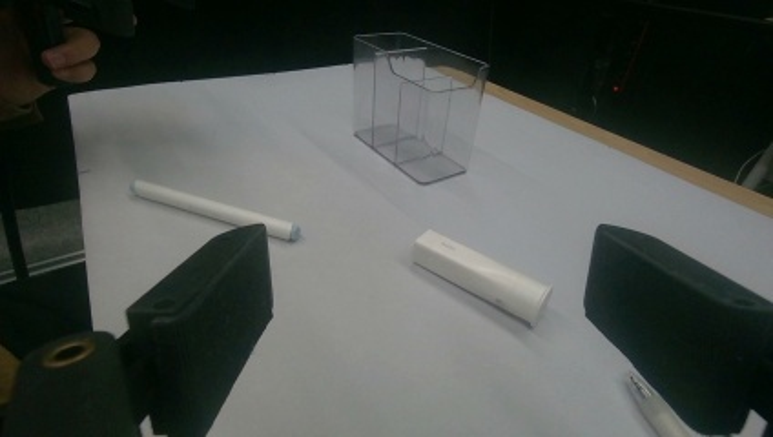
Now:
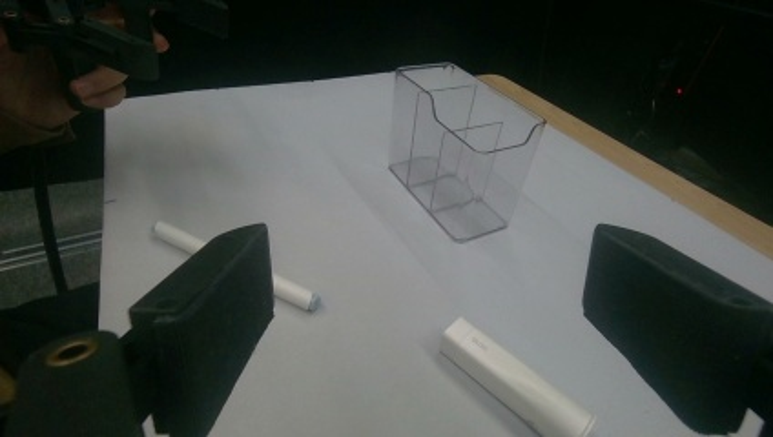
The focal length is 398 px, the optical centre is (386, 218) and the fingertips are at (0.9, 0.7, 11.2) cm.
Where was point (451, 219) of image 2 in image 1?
[414, 168]
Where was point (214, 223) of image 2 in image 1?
[192, 181]
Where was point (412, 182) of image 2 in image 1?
[377, 144]
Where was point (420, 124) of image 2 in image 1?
[379, 84]
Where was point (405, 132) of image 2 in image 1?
[366, 95]
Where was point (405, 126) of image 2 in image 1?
[366, 88]
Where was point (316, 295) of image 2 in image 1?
[295, 226]
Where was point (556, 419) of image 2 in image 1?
[518, 291]
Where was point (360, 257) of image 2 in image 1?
[333, 200]
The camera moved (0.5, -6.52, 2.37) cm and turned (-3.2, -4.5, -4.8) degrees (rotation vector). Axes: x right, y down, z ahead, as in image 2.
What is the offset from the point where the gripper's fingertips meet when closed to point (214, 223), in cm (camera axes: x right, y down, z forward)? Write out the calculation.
In image 1: (192, 181)
Lens distortion: small
Without the rotation = (192, 181) rotated by (3.2, 4.5, 4.8) degrees = (233, 146)
Disparity in y = 146 − 223 = -77 px
Pixels from centre = 146 − 218 = -72 px
Depth = (focal length × move down − pixels from centre × move ahead) / disparity = (398 × (-6.52) − (-72) × 2.37) / (-77) = (-2594.96 − (-170.64)) / (-77) = -2424.32 / (-77) = 31.5 cm
Right of the camera = (x − centre x) × depth / focal length = (214 − 386) × 31.5 / 398 = -13.6 cm
Down from the camera = (y − centre y) × depth / focal length = (223 − 218) × 31.5 / 398 = 0.4 cm
From the fingertips = (right, down, depth) − fingertips = (-13.6, 0.4, 31.5) − (0.9, 0.7, 11.2) = (-14.5, -0.3, 20.3) cm
Would closing now pinch that exact spot? no
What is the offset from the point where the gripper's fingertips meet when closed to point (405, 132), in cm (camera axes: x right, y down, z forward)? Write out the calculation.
In image 1: (366, 95)
Lens distortion: small
Without the rotation = (366, 95) rotated by (3.2, 4.5, 4.8) degrees = (409, 70)
Disparity in y = 70 − 132 = -62 px
Pixels from centre = 70 − 218 = -148 px
Depth = (focal length × move down − pixels from centre × move ahead) / disparity = (398 × (-6.52) − (-148) × 2.37) / (-62) = (-2594.96 − (-350.76)) / (-62) = -2244.2 / (-62) = 36.2 cm
Right of the camera = (x − centre x) × depth / focal length = (405 − 386) × 36.2 / 398 = 1.7 cm
Down from the camera = (y − centre y) × depth / focal length = (132 − 218) × 36.2 / 398 = -7.8 cm
From the fingertips = (right, down, depth) − fingertips = (1.7, -7.8, 36.2) − (0.9, 0.7, 11.2) = (0.8, -8.5, 25.0) cm
Would closing now pinch that exact spot? no
